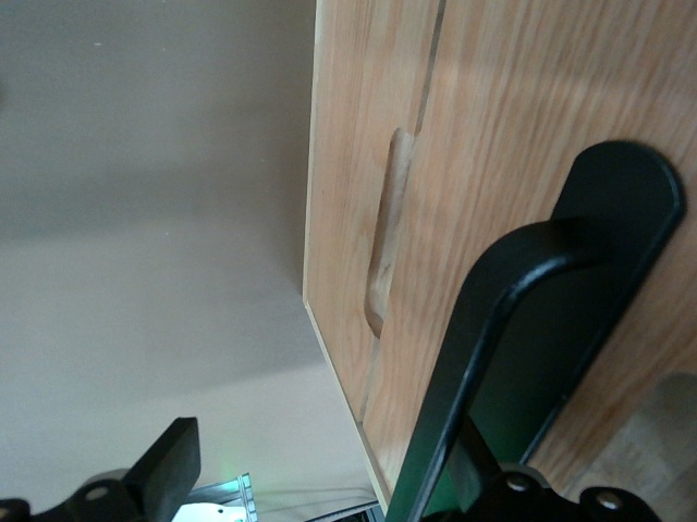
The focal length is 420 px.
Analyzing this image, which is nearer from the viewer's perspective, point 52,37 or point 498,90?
point 498,90

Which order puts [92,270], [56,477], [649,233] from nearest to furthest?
[649,233] → [92,270] → [56,477]

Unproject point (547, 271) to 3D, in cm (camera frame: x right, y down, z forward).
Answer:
(4.5, 0.1, 9.7)

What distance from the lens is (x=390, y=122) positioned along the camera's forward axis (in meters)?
0.212

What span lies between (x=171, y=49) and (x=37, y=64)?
0.257ft

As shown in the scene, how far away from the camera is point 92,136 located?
28.9 cm

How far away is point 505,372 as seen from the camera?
140 millimetres

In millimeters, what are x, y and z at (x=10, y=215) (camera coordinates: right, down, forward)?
(-245, -37, 302)

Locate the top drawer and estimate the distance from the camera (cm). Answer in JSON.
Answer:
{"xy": [512, 131], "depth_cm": 13.5}

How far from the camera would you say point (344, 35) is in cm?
25.3

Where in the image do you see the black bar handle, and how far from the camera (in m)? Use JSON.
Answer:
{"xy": [490, 315], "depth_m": 0.100}

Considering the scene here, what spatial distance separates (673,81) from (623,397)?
7.5 centimetres

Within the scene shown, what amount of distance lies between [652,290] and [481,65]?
0.301 feet

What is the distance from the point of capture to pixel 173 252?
36.0cm

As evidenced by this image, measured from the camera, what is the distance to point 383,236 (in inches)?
9.25

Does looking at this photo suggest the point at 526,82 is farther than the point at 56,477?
No

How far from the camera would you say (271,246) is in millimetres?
390

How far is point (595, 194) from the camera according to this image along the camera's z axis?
0.105 m

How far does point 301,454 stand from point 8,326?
1.323 ft
